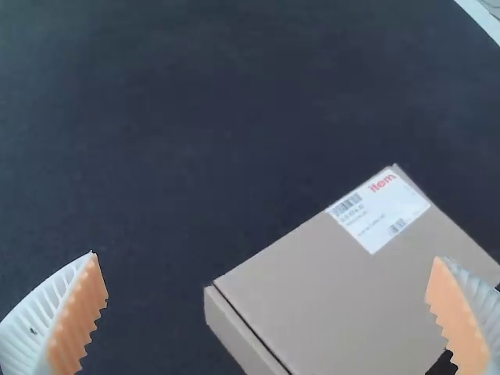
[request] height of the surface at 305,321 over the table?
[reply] 9.8 cm
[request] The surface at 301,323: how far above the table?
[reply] 9.8 cm
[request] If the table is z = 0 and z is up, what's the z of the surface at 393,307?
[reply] 10.1 cm
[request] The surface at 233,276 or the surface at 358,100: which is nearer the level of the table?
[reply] The surface at 358,100
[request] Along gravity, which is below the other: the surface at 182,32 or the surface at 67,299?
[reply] The surface at 182,32
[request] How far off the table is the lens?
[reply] 32.9 cm
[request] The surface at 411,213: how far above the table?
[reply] 10.0 cm
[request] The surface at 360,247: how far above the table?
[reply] 9.9 cm
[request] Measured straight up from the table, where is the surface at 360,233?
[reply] 9.9 cm
